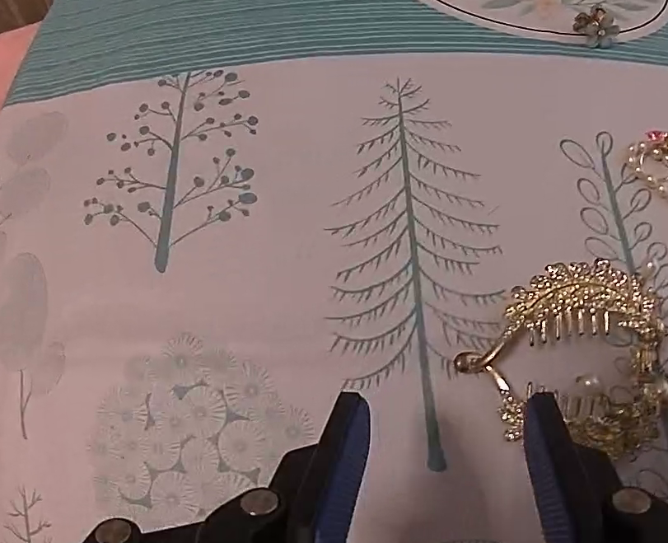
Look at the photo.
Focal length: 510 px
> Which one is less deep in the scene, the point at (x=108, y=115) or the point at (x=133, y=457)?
The point at (x=133, y=457)
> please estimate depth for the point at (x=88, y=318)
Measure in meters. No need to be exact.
0.19 metres
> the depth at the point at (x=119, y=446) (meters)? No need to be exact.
0.17 metres
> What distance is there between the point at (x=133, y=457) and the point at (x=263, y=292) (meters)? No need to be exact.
0.08 metres
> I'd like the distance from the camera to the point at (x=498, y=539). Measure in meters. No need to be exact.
0.14 metres
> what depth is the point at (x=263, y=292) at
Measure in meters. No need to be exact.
0.19 metres
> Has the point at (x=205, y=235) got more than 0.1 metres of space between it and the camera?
Yes
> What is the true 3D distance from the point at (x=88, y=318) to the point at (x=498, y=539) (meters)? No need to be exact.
0.18 metres
